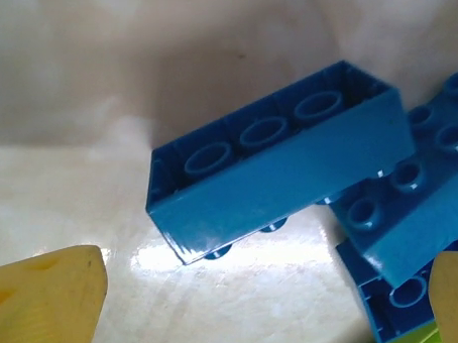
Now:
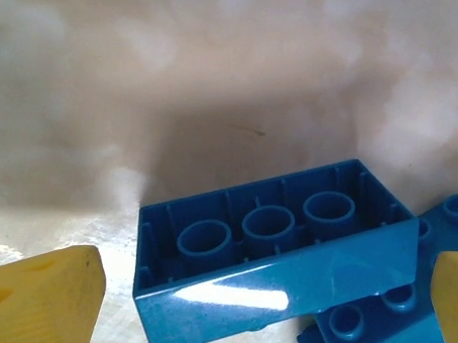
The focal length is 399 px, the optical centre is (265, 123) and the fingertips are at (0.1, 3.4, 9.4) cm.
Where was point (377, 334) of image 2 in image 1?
[394, 218]
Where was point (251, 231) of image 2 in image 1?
[248, 141]
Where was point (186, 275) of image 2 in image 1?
[189, 184]
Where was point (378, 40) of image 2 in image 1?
out of view
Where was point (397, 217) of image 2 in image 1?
[379, 91]
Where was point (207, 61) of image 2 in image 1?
out of view
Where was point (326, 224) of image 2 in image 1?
[314, 117]
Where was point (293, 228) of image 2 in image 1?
[284, 129]
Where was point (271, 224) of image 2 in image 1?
[266, 131]
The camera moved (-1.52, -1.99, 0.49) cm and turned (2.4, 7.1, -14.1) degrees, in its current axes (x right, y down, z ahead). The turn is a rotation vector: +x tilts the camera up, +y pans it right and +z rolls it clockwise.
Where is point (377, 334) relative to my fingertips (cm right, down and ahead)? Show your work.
Match in image 1: (394, 218)
Lens distortion: small
Corrected for the turn = (394, 218) rotated by (-2.4, -7.1, 14.1) degrees = (315, 255)
Shift in y = 255 − 334 = -79 px
Pixels from centre = 255 − 123 = 132 px
Depth = (focal length × move down − pixels from centre × move ahead) ÷ shift = (399 × (-1.99) − 132 × 0.49) ÷ (-79) = (-794.01 − 64.68) ÷ (-79) = -858.69 ÷ (-79) = 10.9 cm
Right of the camera = (x − centre x) × depth ÷ focal length = (377 − 265) × 10.9 ÷ 399 = 3.1 cm
Down from the camera = (y − centre y) × depth ÷ focal length = (334 − 123) × 10.9 ÷ 399 = 5.8 cm
Offset = (right, down, depth) − fingertips = (3.1, 5.8, 10.9) − (0.1, 3.4, 9.4) = (3.0, 2.4, 1.5) cm
Is that point where the fingertips would close? no
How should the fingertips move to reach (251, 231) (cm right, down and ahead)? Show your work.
Match in image 1: (248, 141)
Lens distortion: small
Corrected for the turn = (248, 141) rotated by (-2.4, -7.1, 14.1) degrees = (192, 147)
Shift in y = 147 − 231 = -84 px
Pixels from centre = 147 − 123 = 24 px
Depth = (focal length × move down − pixels from centre × move ahead) ÷ shift = (399 × (-1.99) − 24 × 0.49) ÷ (-84) = (-794.01 − 11.76) ÷ (-84) = -805.77 ÷ (-84) = 9.6 cm
Right of the camera = (x − centre x) × depth ÷ focal length = (251 − 265) × 9.6 ÷ 399 = -0.3 cm
Down from the camera = (y − centre y) × depth ÷ focal length = (231 − 123) × 9.6 ÷ 399 = 2.6 cm
Offset = (right, down, depth) − fingertips = (-0.3, 2.6, 9.6) − (0.1, 3.4, 9.4) = (-0.4, -0.8, 0.2) cm
Is that point where the fingertips would close? maybe
